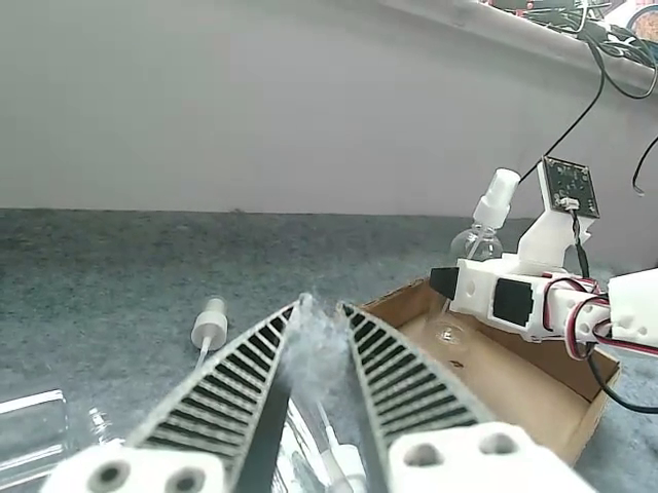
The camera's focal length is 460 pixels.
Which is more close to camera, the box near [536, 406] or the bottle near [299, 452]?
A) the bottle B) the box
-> A
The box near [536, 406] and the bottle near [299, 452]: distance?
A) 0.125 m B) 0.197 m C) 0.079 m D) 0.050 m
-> B
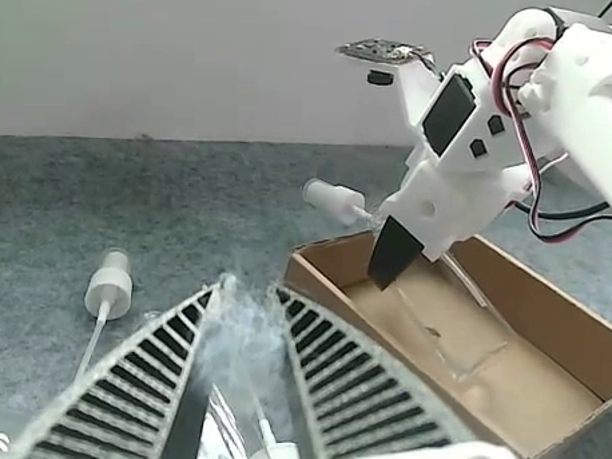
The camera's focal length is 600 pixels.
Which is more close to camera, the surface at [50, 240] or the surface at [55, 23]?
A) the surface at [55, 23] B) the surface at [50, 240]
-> B
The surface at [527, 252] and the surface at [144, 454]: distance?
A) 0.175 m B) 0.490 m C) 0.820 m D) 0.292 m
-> B
